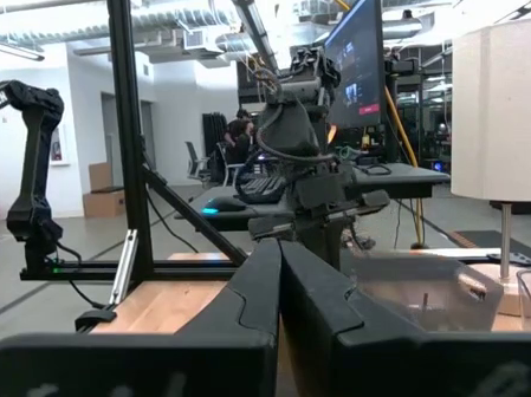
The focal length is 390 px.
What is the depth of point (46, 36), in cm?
476.1
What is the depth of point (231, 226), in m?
1.101
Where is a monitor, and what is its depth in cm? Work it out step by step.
Location: (355, 40)
Opposite edges: (353, 6), (357, 125)
Apparent span = √((357 - 353)² + (125 - 6)²) = 119 px
Physical span ≈ 35.7 cm
Distance = focal length × physical span / apparent span = 390 × 35.7 / 119 = 117.0 cm
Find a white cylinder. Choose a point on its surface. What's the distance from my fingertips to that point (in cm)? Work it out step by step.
Where the fingertips would meet: pixel (282, 251), depth ≈ 10.9 cm
White cylinder: pixel (517, 58), depth ≈ 50.0 cm
Forward = object depth - fingertip depth = 50.0 - 10.9 = 39.1 cm
Right of the fingertips ≈ 34.8 cm
Down from the fingertips ≈ -18.7 cm
Total distance = √(forward² + right² + down²) = √(39.1² + 34.8² + (-18.7)²) = 55.6 cm
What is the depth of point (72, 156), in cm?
540.4
